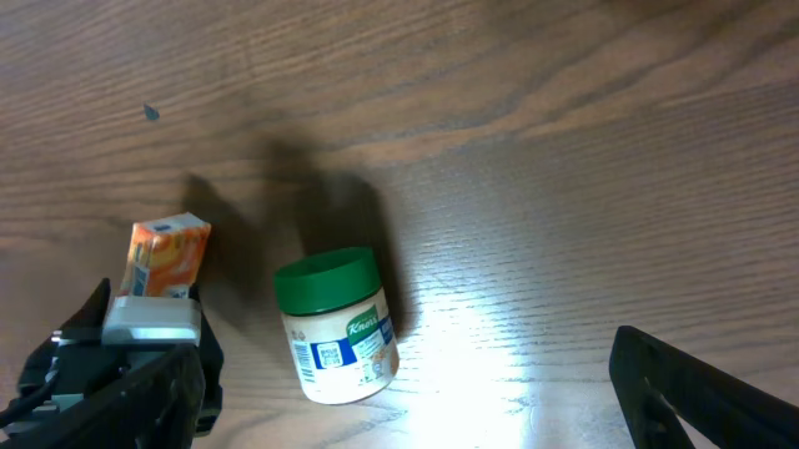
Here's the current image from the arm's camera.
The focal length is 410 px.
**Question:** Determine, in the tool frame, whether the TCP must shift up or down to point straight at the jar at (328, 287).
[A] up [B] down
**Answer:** B

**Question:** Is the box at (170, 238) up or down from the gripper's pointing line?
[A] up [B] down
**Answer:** B

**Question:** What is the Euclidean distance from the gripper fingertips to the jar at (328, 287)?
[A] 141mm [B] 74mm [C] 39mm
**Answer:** A

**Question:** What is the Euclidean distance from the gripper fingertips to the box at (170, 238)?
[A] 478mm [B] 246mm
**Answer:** B

